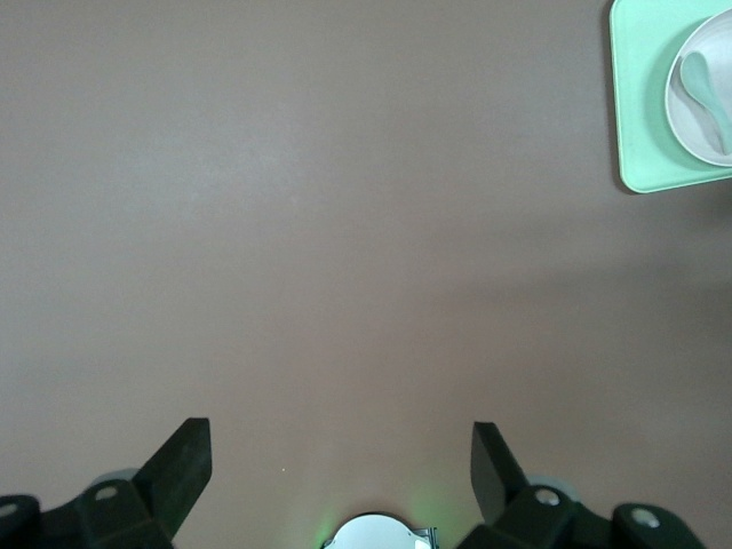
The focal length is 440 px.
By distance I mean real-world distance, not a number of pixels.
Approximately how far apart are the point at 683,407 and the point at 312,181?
66.3cm

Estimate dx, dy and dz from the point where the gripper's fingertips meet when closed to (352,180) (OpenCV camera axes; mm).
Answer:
(-13, -202, 462)

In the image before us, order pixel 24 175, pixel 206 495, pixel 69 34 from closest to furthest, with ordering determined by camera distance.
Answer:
pixel 69 34
pixel 24 175
pixel 206 495

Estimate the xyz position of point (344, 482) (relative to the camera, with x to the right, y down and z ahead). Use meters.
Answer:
(-0.040, 0.332, 0.723)

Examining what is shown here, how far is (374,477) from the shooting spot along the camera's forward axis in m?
0.719

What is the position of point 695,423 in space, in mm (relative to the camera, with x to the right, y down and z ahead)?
(510, 226, 687)

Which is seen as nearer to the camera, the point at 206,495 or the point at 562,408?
the point at 562,408

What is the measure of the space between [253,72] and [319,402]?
0.489m

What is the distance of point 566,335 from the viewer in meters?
0.663

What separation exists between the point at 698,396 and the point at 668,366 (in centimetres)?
7.1

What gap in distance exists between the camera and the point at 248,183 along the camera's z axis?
2.066 ft

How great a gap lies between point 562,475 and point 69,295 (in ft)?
2.698

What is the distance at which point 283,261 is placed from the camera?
651mm

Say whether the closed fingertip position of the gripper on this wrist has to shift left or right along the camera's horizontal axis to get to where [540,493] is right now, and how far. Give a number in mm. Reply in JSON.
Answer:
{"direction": "right", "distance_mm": 51}

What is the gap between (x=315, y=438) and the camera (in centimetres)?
70.7

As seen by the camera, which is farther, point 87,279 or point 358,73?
point 87,279

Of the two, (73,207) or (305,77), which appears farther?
(73,207)

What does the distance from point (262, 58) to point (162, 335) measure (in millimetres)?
430

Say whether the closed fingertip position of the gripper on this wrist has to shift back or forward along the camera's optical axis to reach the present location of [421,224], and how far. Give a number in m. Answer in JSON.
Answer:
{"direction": "forward", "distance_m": 0.472}

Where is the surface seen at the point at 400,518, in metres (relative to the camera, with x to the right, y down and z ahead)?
(0.052, 0.399, 0.734)

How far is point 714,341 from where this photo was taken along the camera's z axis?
2.165ft

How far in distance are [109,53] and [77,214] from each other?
0.230 metres

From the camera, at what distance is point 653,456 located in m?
0.699

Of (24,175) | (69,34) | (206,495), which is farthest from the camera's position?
(206,495)

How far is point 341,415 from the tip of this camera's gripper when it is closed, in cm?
55.6

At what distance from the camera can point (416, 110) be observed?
0.606m

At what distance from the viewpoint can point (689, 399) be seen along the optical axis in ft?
2.227
